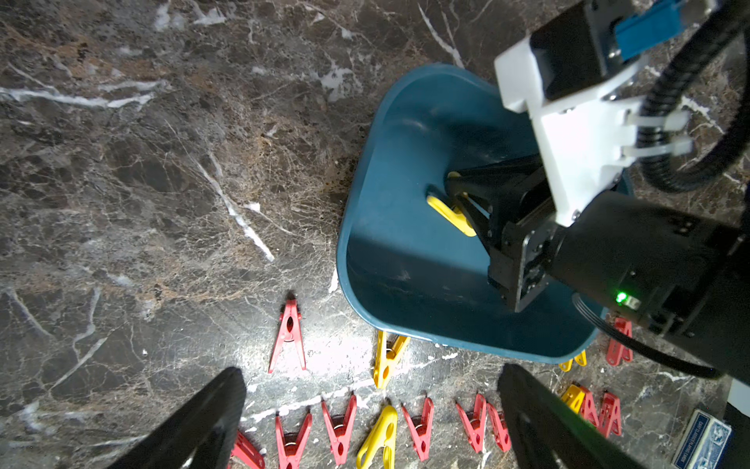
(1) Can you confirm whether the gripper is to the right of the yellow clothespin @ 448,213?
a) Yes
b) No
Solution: b) No
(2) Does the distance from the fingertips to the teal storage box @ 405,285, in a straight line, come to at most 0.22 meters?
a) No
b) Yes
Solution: b) Yes
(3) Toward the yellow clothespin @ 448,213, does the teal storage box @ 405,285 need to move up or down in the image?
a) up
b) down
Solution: a) up
